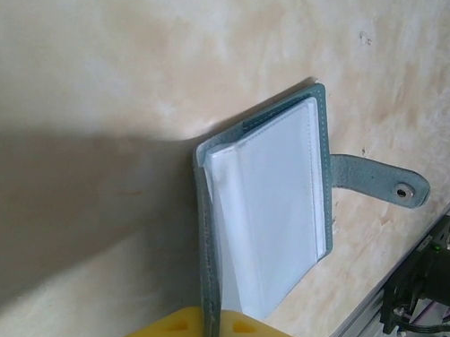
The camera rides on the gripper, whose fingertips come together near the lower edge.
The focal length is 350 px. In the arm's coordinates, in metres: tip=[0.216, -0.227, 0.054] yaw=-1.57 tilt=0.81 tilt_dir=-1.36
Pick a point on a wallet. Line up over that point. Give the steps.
Wallet: pixel (266, 174)
Spot straight below the gripper: (124, 273)
Error right in the picture ≈ 0.062 m
Error up in the picture ≈ 0.027 m
Picture right, in the arm's axes = (cos(yaw), sin(yaw)) = (cos(-1.57), sin(-1.57)) = (0.001, -1.000)
Picture up, in the arm's axes = (-sin(yaw), cos(yaw)) = (1.000, 0.001)
Move = error right · picture right + error up · picture up = 0.062 · (0.001, -1.000) + 0.027 · (1.000, 0.001) = (0.027, -0.062) m
Goal = tip + move = (0.216, -0.227) + (0.027, -0.062) = (0.243, -0.289) m
Distance to move = √(0.027² + (-0.062)²) = 0.068 m
Lined up to begin with (within 0.02 m)? 0.068 ≥ 0.02, so no
